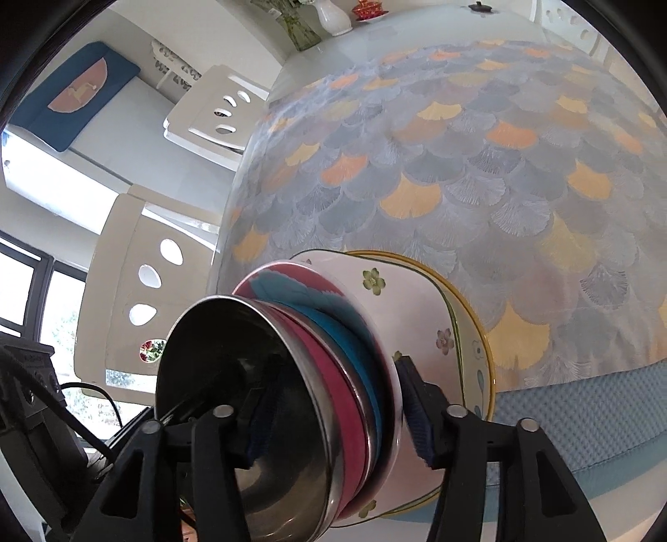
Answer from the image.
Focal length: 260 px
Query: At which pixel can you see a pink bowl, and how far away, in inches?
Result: 329,375, 3 inches
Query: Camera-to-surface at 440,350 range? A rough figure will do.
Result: 5 inches
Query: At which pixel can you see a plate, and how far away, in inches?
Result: 421,300, 5 inches
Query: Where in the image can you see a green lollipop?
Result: green lollipop not visible
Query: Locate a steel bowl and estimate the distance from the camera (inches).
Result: 233,367, 5 inches
